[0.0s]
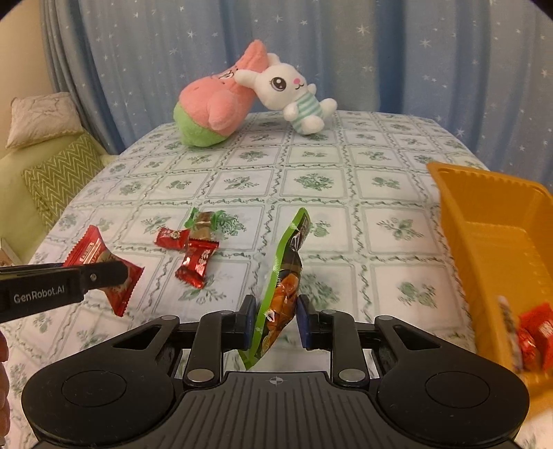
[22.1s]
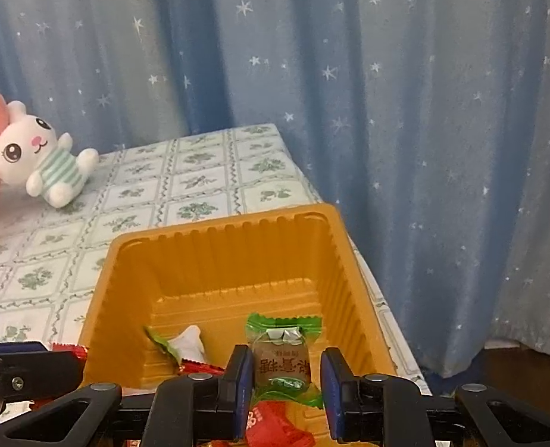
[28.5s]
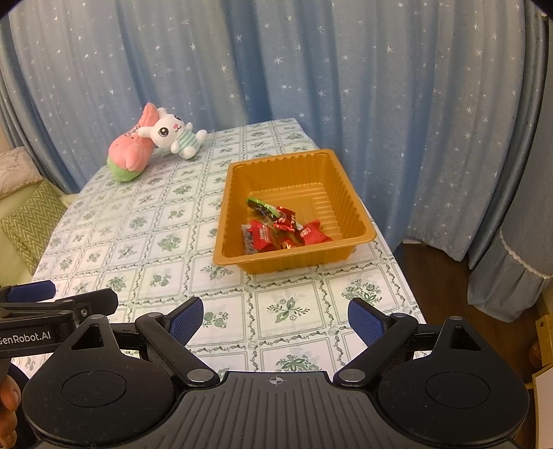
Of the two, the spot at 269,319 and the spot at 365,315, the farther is the spot at 269,319.
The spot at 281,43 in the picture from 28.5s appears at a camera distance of 66.7 cm.
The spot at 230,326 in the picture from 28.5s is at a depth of 32.1 cm.
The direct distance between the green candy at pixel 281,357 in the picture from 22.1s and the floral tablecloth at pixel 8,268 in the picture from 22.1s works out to 48.9 cm.
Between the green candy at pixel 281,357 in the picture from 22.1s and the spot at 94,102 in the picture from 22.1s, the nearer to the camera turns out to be the green candy at pixel 281,357 in the picture from 22.1s.
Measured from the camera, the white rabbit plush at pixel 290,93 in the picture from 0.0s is 40.5 cm away.
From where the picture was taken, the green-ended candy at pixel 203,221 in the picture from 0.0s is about 28.4 cm away.
